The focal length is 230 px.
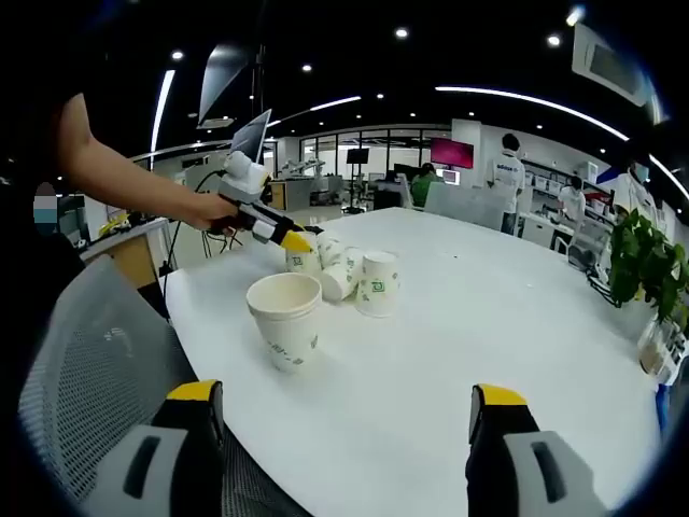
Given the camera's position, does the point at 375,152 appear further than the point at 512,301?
Yes

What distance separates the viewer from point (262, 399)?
0.199 metres

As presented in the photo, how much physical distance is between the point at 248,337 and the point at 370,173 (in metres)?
5.327

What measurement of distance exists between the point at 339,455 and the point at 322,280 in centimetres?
25.2

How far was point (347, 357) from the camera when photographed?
26.1 cm

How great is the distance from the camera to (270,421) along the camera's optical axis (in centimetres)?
17.6

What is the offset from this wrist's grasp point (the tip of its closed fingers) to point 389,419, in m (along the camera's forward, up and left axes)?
(0.056, -0.080, -0.031)

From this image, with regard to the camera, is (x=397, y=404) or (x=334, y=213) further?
(x=334, y=213)

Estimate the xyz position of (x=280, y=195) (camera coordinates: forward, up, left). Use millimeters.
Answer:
(4677, 1820, 1429)

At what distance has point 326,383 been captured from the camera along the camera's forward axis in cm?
22.4

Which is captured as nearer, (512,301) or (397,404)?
(397,404)

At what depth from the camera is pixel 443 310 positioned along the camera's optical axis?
0.348 metres

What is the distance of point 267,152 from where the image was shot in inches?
192.61

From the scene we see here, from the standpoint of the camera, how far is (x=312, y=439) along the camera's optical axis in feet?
0.535

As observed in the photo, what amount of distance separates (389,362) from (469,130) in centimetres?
556.2

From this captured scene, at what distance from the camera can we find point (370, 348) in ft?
0.904

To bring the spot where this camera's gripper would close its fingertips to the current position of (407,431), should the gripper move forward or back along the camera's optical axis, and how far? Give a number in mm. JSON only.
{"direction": "forward", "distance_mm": 42}

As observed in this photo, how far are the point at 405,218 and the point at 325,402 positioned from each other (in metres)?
0.943

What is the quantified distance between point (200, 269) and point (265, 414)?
43.6 centimetres

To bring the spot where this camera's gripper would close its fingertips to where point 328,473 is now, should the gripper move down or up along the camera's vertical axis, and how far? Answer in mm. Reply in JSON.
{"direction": "down", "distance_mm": 104}

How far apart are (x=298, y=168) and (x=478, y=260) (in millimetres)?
5135

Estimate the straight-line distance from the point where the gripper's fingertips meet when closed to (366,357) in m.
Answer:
0.141

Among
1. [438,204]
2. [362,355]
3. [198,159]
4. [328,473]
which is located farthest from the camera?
[198,159]

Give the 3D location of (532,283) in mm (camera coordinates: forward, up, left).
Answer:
(436, -16, -479)

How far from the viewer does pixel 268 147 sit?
484.6cm

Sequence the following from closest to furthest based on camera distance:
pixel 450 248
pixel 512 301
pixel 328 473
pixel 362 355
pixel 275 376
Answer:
1. pixel 328 473
2. pixel 275 376
3. pixel 362 355
4. pixel 512 301
5. pixel 450 248

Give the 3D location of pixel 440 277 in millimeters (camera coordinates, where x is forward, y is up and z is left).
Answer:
(458, 0, -206)
